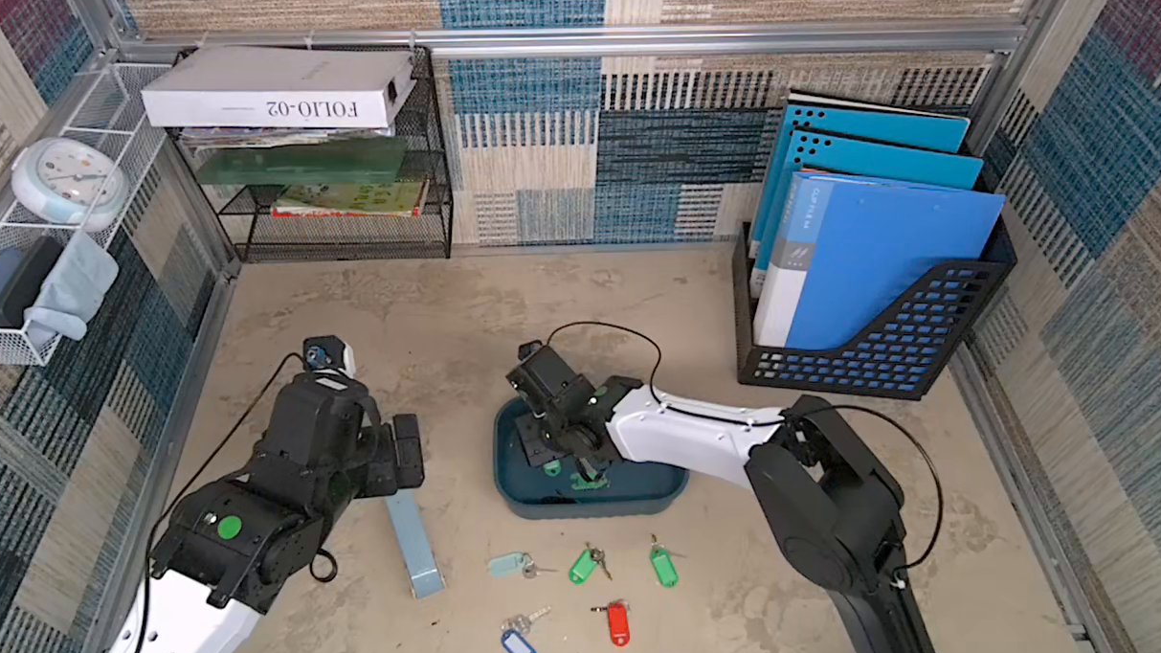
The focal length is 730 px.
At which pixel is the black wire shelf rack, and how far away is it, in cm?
(279, 193), 103.3 cm
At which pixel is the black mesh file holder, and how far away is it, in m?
(898, 355), 0.974 m
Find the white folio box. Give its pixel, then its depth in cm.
(305, 84), 83.2 cm
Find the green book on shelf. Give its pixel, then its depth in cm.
(363, 159), 103.4 cm
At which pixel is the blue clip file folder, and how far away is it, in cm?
(852, 248), 89.1 cm
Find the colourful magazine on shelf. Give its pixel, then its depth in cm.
(358, 197), 102.2 cm
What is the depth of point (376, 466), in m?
0.647
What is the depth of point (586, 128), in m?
1.101
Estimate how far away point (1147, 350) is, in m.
0.805
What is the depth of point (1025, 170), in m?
0.998
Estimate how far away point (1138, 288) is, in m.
0.811
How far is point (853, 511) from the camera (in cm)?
56.1
